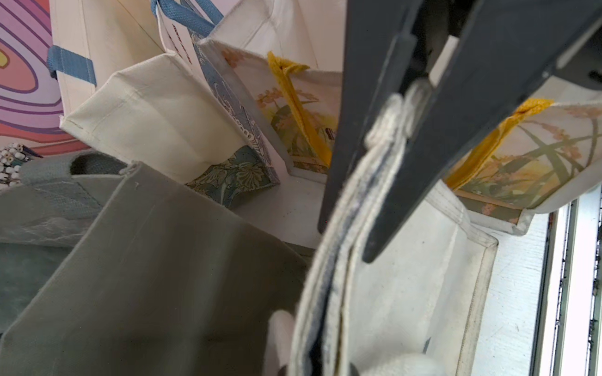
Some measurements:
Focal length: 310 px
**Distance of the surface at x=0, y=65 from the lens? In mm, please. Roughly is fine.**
485

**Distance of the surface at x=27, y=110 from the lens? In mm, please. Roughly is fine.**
521

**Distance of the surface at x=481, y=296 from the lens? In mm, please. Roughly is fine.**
341

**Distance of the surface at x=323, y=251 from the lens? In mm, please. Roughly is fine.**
79

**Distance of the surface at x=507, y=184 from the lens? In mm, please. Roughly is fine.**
294

